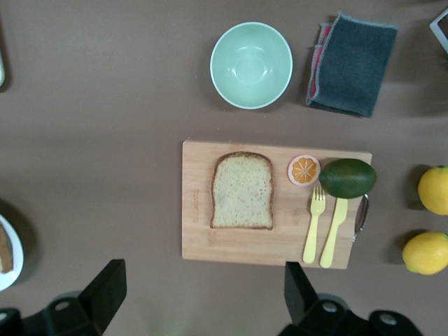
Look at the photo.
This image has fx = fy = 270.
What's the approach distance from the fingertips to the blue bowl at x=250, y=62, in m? 0.30 m more.
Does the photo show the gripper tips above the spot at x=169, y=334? Yes.
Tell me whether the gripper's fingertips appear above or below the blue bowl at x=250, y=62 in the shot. The gripper's fingertips appear below the blue bowl at x=250, y=62 in the shot.
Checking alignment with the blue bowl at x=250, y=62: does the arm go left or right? Right, judging by the image.
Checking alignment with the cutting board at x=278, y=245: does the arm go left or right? Right, I think.
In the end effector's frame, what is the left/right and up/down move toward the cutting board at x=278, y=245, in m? It's 0.12 m right and 0.13 m down in the gripper's frame.
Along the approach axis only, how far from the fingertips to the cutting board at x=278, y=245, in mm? 354 mm along the approach axis.
